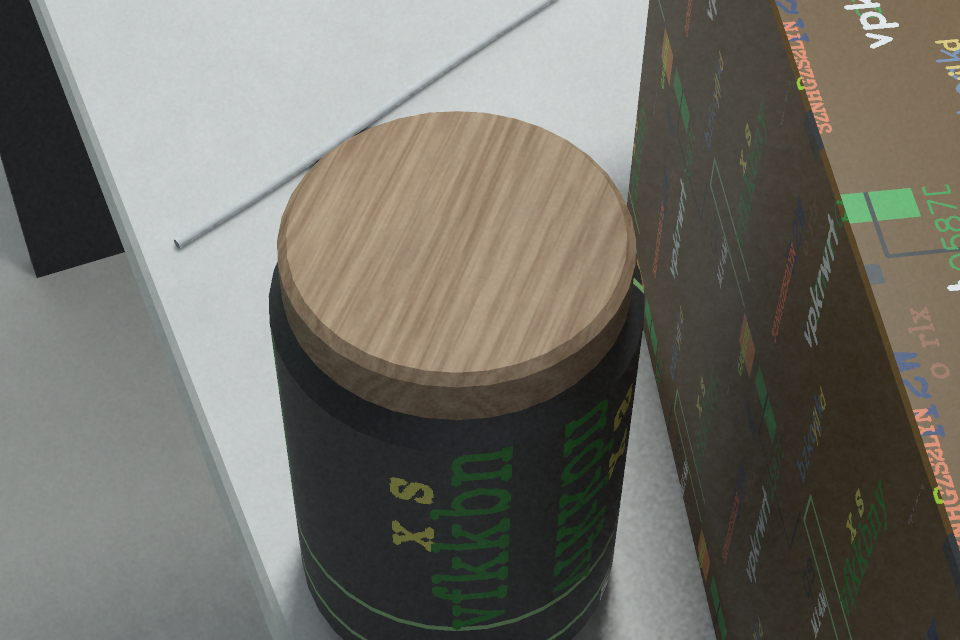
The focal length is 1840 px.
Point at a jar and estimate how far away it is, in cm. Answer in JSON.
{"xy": [456, 378], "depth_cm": 34.9}
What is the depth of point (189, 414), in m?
0.521
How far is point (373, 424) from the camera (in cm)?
36.4
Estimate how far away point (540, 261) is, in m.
0.366
